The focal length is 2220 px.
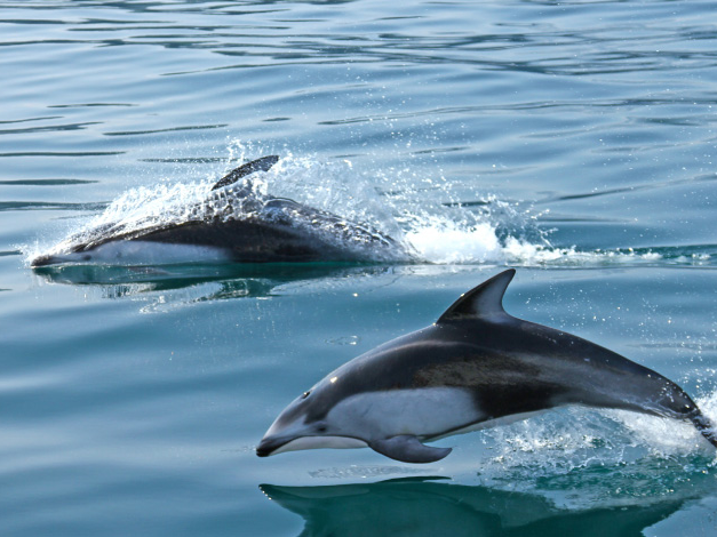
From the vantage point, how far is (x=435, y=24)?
1694 inches

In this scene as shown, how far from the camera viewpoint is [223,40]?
41883mm

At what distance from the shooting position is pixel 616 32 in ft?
127

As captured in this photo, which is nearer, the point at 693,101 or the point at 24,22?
the point at 693,101

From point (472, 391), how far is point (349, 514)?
966 mm

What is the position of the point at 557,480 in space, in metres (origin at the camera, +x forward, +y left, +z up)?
(10.61, -0.95, -1.02)

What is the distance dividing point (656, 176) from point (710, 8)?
69.0 feet

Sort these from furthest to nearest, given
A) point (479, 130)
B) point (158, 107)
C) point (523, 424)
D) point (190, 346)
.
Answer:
point (158, 107) > point (479, 130) > point (190, 346) > point (523, 424)

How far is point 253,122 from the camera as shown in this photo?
28.9 meters

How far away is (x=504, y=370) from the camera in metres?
10.6

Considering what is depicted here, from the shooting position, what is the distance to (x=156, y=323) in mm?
15286

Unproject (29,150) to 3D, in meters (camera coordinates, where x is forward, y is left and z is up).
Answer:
(27.87, 4.14, 1.49)

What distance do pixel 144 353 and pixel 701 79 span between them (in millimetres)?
17926

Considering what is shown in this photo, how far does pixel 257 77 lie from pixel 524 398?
24657mm

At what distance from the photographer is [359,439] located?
10883 millimetres

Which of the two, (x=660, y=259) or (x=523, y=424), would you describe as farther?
(x=660, y=259)

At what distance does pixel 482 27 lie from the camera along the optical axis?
41.5 metres

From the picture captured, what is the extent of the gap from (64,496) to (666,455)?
2945 mm

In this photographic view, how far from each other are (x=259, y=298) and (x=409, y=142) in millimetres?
10105

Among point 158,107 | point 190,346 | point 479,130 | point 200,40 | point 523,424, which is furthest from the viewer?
point 200,40

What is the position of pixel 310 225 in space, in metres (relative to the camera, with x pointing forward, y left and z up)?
(17.99, 0.39, 0.35)

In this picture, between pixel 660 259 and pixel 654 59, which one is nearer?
pixel 660 259

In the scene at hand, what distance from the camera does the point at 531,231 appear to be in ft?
61.0
